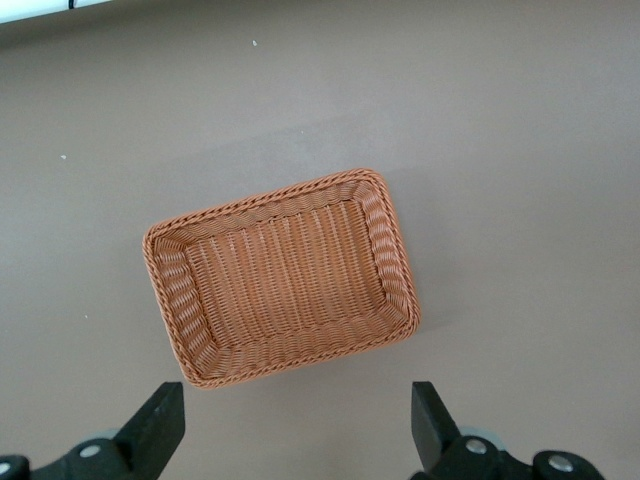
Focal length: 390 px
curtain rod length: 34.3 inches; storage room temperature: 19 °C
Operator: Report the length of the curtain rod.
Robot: 34.3 inches
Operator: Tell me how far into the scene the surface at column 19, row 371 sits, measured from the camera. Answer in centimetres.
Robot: 60.0 cm
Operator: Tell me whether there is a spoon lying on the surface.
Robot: No, there isn't.
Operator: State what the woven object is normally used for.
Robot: It is normally used for holding or storing small items.
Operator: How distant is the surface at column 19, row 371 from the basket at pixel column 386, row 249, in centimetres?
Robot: 59.7 cm
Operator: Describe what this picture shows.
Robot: A rectangular brown woven basket sits on a plain grey surface, with two black gripper fingers at the bottom edge.
